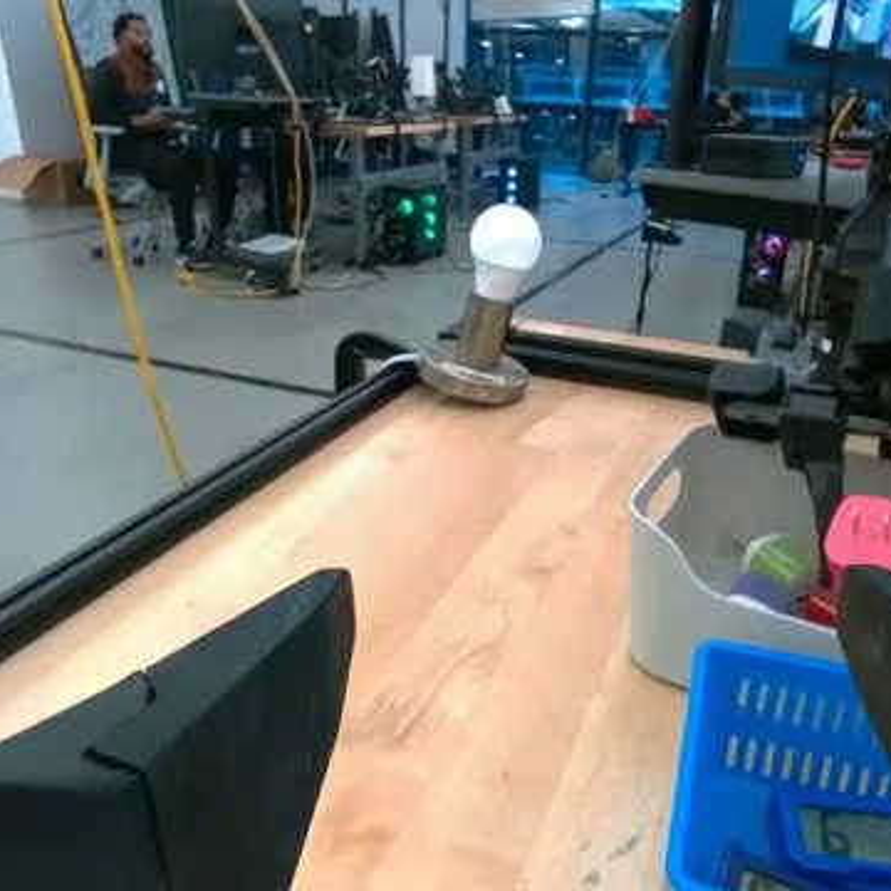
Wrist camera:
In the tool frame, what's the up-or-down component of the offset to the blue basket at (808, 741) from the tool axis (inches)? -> down: 5.9 in
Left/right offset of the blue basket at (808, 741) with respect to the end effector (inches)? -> right: 3.9 in
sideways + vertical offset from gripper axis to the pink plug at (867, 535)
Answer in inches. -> right: 5.4 in / down: 3.7 in
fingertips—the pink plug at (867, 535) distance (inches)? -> 10.6 in
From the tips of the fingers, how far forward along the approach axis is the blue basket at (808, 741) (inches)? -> 5.9 in
